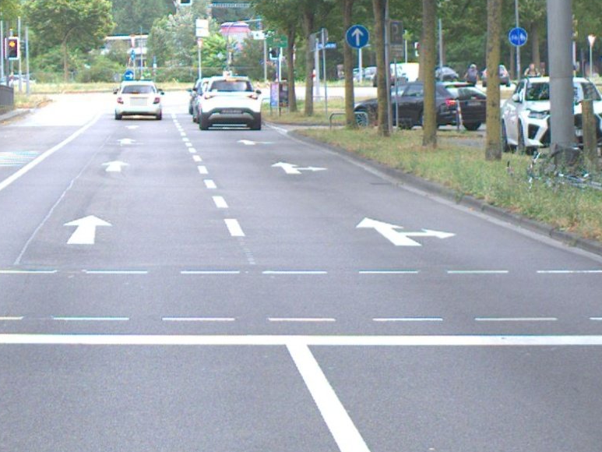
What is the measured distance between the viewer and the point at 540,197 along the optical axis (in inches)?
1179

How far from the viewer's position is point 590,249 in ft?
78.8

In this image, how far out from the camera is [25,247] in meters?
23.2

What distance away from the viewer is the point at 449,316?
56.5ft

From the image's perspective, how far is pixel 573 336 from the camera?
15979 mm

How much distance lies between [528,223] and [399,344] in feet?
41.5

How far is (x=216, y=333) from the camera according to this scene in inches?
626

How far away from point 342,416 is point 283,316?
16.1ft

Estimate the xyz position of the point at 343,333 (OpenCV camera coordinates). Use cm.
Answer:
(25, 63, 1596)

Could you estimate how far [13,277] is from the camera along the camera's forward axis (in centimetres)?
2027

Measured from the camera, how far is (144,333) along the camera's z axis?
15834mm

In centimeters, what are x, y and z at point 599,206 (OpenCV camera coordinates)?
(311, -20, 2806)

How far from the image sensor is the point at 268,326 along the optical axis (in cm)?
1649

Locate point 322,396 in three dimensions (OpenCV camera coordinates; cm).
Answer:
(11, 82, 1309)
